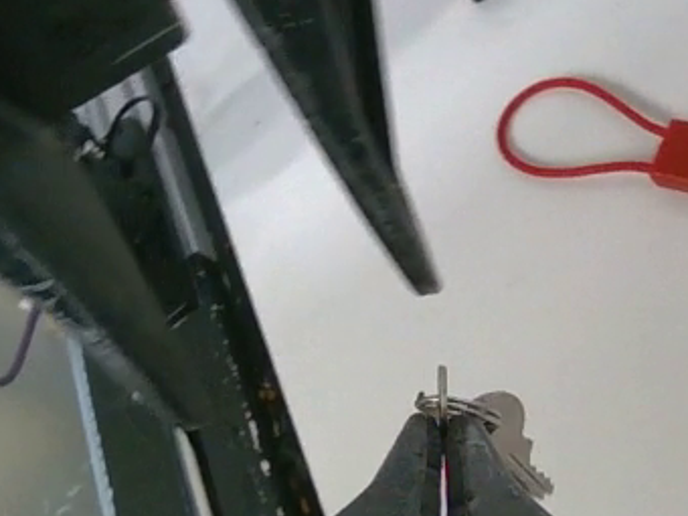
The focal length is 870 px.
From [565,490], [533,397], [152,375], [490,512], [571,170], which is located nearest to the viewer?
[490,512]

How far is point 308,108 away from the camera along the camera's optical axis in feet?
0.51

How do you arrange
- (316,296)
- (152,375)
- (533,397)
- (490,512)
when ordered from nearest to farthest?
(490,512) → (152,375) → (533,397) → (316,296)

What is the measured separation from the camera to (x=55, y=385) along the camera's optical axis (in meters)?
0.66

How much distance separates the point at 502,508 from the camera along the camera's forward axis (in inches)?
3.78

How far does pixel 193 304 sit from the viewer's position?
60.8 cm

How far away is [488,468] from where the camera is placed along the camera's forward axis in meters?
0.11

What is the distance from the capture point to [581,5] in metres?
0.52

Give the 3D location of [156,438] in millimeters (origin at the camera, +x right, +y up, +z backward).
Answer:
(-120, -118, -577)

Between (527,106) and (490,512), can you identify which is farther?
(527,106)

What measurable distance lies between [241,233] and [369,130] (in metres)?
0.44

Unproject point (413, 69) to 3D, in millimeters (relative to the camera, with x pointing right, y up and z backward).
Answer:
(47, 122, -576)

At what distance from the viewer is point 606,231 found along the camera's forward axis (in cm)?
45.0

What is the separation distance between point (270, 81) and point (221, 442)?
0.27 m

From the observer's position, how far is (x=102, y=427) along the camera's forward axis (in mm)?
613

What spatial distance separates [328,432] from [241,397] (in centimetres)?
7.2

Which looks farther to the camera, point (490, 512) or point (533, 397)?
point (533, 397)

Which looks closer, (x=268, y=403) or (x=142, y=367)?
(x=142, y=367)

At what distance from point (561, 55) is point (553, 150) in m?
0.06

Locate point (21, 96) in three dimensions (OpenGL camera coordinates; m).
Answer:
(-0.065, 0.032, -0.188)

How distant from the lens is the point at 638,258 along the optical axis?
0.43m

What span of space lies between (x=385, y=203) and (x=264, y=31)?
38 millimetres

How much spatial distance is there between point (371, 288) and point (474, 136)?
11.0cm
